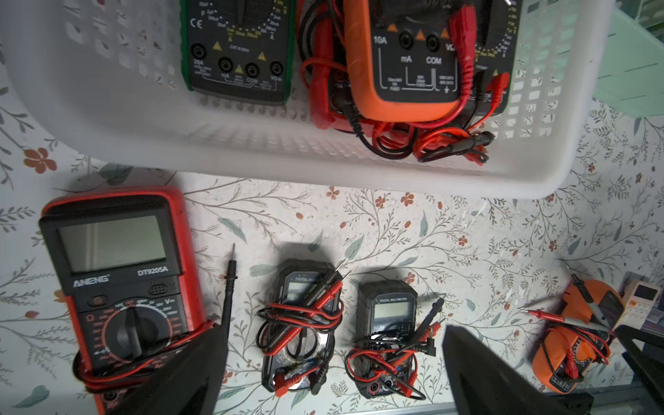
[INFO] the white basket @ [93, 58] from gripper fingertips (cm): 15.9
